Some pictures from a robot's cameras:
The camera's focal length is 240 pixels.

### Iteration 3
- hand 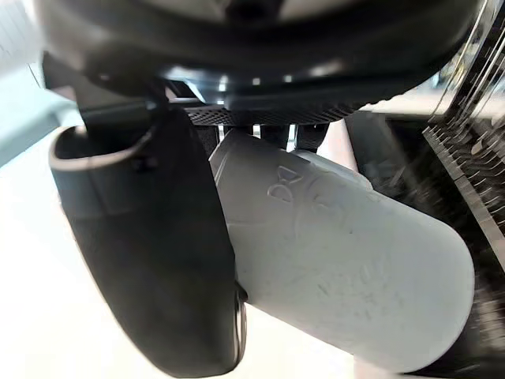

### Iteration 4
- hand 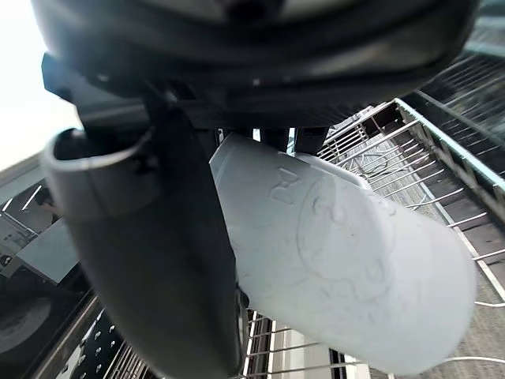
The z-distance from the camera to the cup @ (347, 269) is 8.0 cm.
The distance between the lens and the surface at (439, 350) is 8.0 cm.
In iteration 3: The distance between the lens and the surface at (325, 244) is 7.7 cm.
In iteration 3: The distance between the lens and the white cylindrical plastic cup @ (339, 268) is 7.6 cm.
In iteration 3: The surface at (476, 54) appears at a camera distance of 52.7 cm.
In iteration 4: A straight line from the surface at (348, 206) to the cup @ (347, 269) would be 2.1 cm long.
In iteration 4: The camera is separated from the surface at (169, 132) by 5.1 cm.
